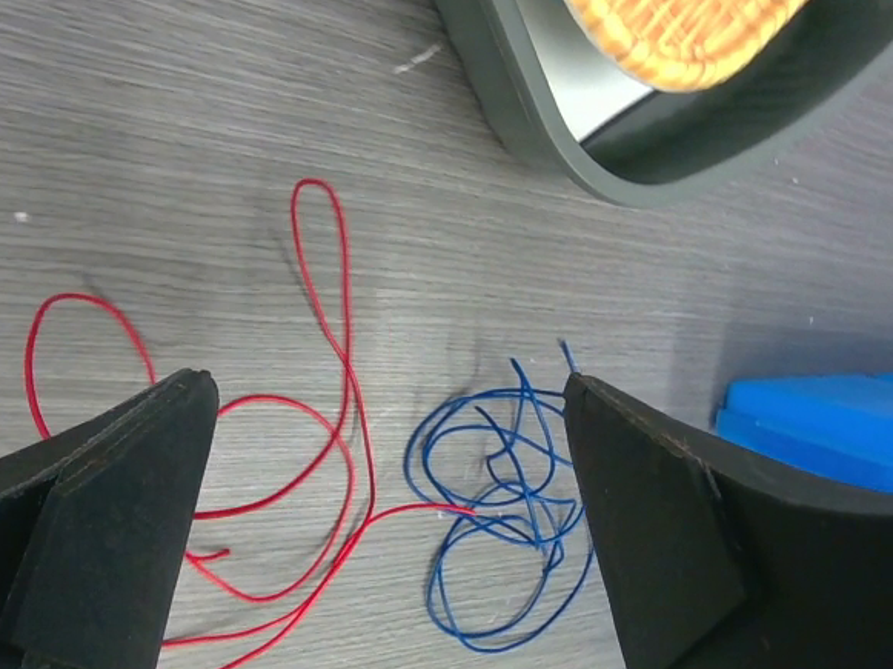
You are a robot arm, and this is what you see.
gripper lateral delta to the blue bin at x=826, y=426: 21.7 cm right
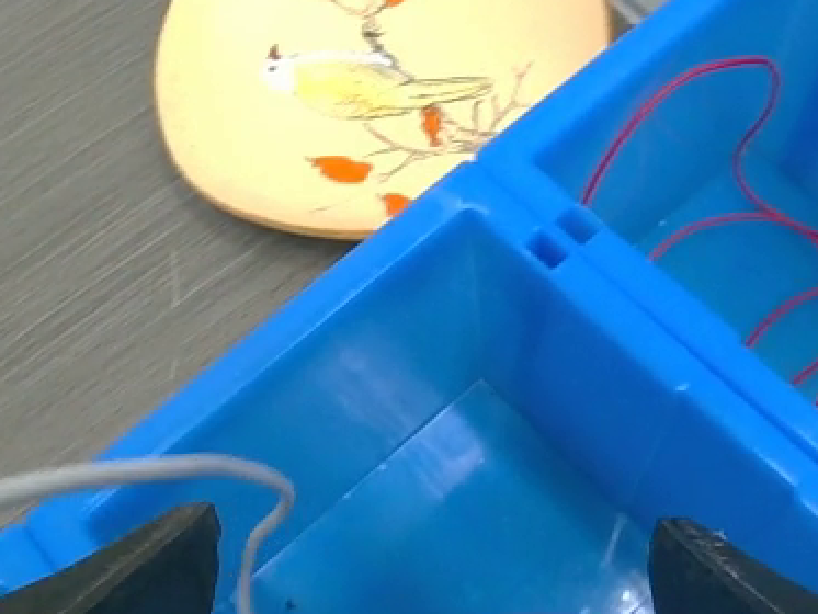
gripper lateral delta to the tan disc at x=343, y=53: 4.5 cm left
